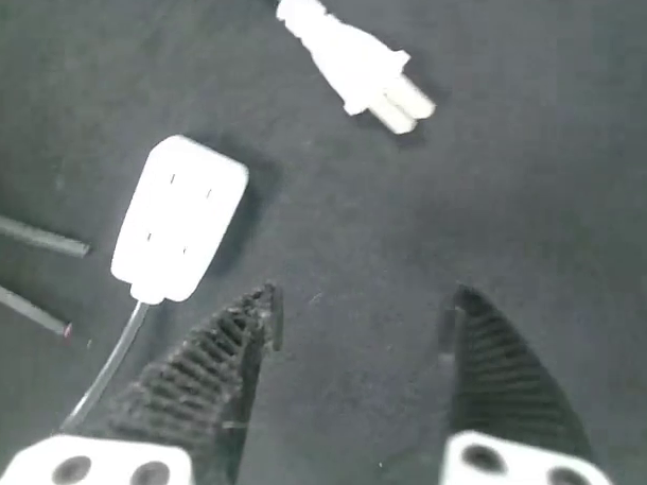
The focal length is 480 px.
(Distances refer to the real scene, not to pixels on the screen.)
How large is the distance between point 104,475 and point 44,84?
130 millimetres

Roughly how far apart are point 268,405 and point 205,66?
5.37 inches

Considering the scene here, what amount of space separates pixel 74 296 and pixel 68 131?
0.06 m

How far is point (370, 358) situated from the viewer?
197 mm

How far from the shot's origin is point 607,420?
214 millimetres

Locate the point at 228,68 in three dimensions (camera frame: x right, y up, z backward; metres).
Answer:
(-0.030, 0.055, -0.152)

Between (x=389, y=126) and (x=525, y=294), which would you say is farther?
(x=525, y=294)

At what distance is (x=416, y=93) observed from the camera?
0.14 m

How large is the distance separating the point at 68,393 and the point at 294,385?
93 mm

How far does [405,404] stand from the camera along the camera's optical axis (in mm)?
208

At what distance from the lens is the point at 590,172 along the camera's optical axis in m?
0.17

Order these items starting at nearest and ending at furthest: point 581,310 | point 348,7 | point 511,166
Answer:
point 348,7, point 511,166, point 581,310

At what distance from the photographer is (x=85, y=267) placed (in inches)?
6.95

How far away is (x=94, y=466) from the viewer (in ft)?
0.24

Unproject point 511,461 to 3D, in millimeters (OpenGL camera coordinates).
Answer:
(28, -33, -74)

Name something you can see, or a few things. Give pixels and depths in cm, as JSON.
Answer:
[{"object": "loose white two-prong plug", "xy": [352, 62], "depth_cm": 14.1}, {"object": "white socket", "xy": [180, 222], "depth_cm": 15.6}]

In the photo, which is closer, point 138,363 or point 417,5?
point 417,5

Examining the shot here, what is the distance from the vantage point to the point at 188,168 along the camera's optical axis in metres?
0.15
